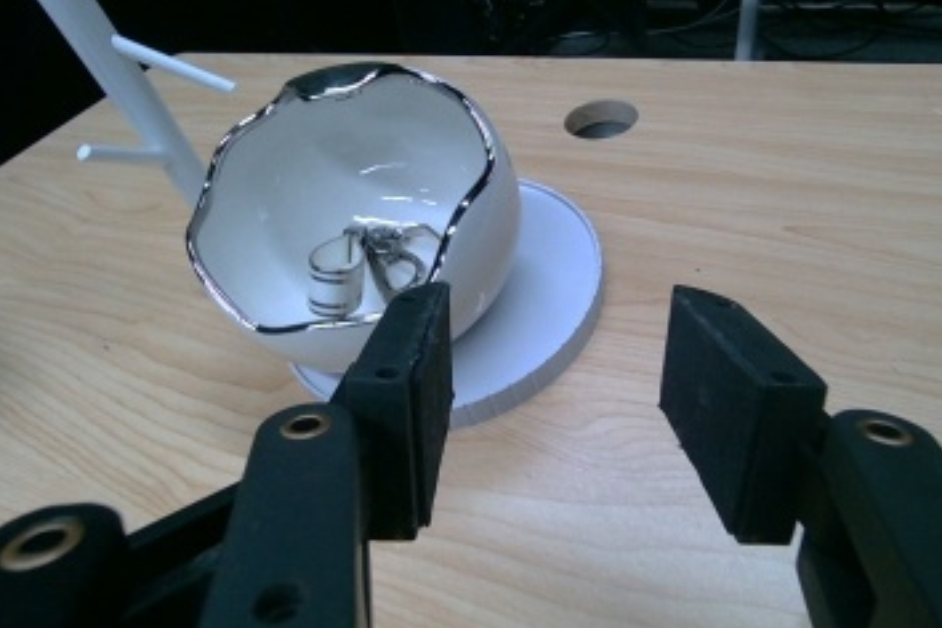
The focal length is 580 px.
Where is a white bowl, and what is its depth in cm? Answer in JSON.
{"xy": [371, 158], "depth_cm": 29.1}
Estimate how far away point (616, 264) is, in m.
0.298
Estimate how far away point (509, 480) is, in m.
0.231
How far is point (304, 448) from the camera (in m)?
0.065
